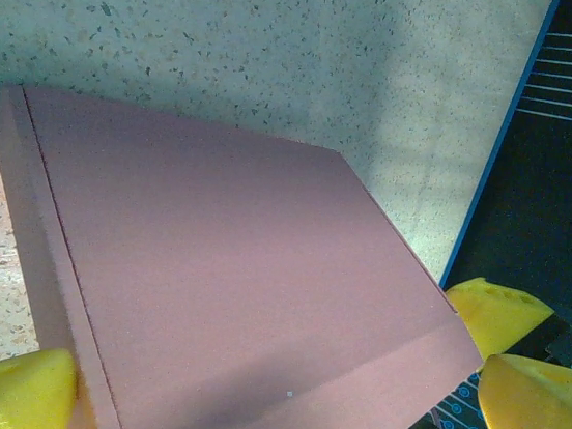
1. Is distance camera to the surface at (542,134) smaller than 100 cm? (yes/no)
yes
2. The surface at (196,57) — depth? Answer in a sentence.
The scene depth at the surface at (196,57) is 19.9 cm.
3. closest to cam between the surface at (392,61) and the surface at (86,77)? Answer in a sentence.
In the depth comparison of the surface at (392,61) and the surface at (86,77), the closer one is the surface at (86,77).
